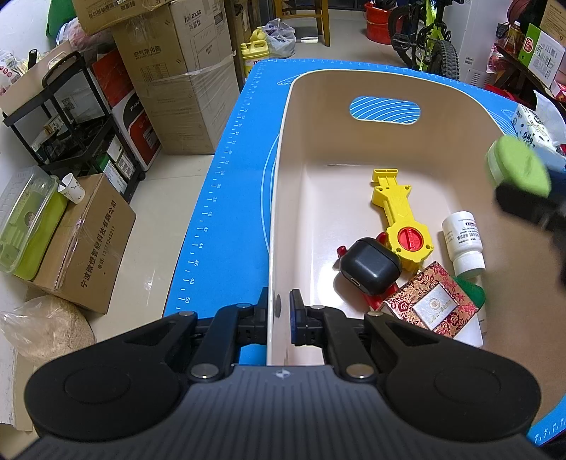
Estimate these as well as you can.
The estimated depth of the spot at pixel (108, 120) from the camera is 69.1 centimeters.
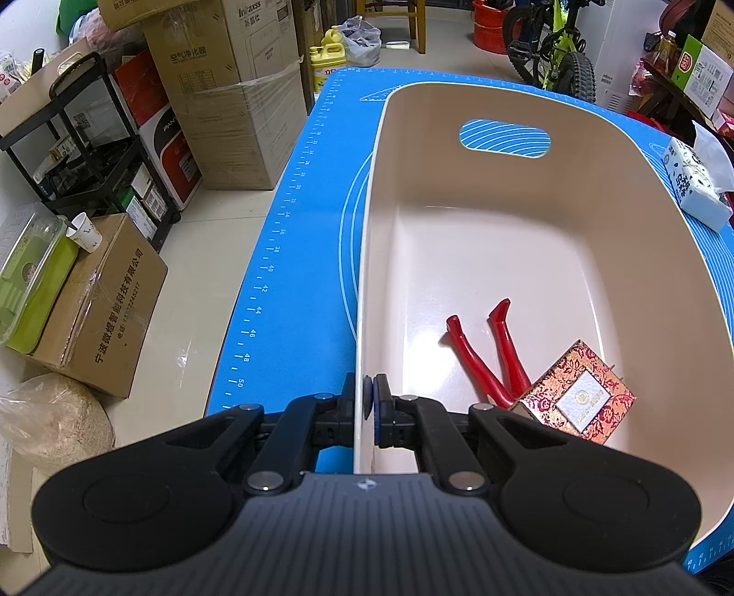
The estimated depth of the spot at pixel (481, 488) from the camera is 5.5 centimeters.
